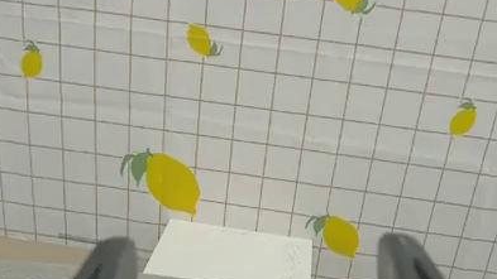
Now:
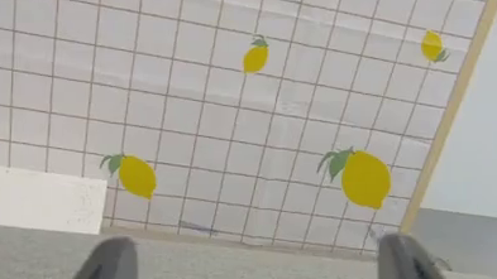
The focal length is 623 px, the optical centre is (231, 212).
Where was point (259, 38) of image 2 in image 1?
[467, 101]
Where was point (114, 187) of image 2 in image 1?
[318, 246]
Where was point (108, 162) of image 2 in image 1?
[313, 222]
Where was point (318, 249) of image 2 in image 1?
out of view
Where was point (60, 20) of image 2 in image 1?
[276, 94]
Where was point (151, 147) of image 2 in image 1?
[355, 208]
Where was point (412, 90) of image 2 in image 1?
out of view
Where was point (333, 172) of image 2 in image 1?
out of view
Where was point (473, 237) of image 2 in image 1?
out of view
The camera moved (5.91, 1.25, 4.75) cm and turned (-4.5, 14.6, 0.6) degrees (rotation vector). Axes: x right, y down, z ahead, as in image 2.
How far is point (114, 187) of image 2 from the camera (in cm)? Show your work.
In image 1: (318, 246)
Lens distortion: small
Corrected for the turn = (318, 246) rotated by (4.5, -14.6, -0.6) degrees = (158, 197)
Parallax in x = 158 - 114 = 44 px
Pixels from centre = 158 - 231 = -73 px
Depth = (focal length * move right - pixels from centre * move ahead) / parallax = (623 * 5.91 - (-73) * 4.75) / 44 = (3681.93 - (-346.75)) / 44 = 4028.68 / 44 = 91.6 cm
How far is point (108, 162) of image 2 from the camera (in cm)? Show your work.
In image 1: (313, 222)
Lens distortion: small
Corrected for the turn = (313, 222) rotated by (4.5, -14.6, -0.6) degrees = (153, 173)
Parallax in x = 153 - 108 = 45 px
Pixels from centre = 153 - 231 = -78 px
Depth = (focal length * move right - pixels from centre * move ahead) / parallax = (623 * 5.91 - (-78) * 4.75) / 45 = (3681.93 - (-370.5)) / 45 = 4052.43 / 45 = 90.1 cm
